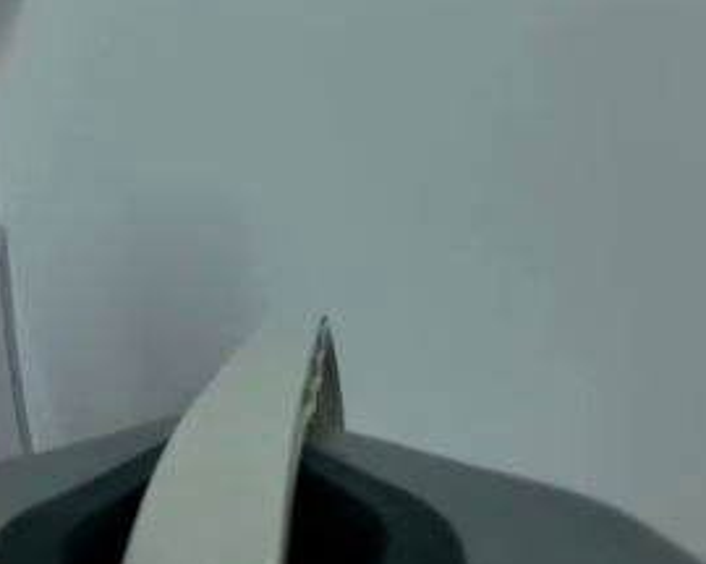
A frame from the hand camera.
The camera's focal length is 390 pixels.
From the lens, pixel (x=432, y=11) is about 28.4 centimeters away.
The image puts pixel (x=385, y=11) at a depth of 28.0 centimeters.
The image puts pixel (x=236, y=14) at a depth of 26.8 centimeters.
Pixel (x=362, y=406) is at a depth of 28.4 centimeters.
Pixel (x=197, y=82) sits 26.6 centimeters from the camera.
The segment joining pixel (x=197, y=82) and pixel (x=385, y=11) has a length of 16.4 centimeters.
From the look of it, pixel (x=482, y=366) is 29.2 centimeters from the camera.
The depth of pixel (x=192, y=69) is 26.5 centimeters.
